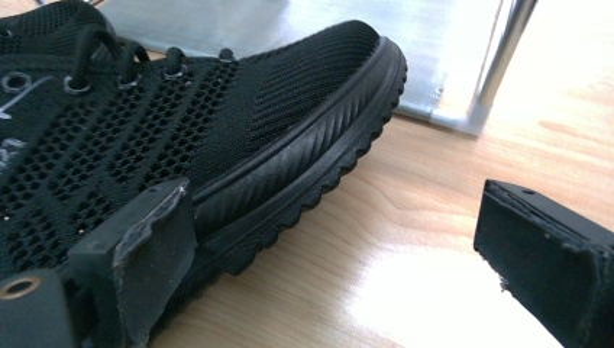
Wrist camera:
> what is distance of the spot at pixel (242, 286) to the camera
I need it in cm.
approximately 17.7 centimetres
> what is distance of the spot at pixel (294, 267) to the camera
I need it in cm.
approximately 18.1 centimetres
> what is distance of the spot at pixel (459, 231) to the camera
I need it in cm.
approximately 18.4 centimetres
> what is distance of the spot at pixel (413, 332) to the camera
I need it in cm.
approximately 15.6 centimetres
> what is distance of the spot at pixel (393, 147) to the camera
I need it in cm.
approximately 22.4 centimetres
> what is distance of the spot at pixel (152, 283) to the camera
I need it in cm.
approximately 6.9 centimetres
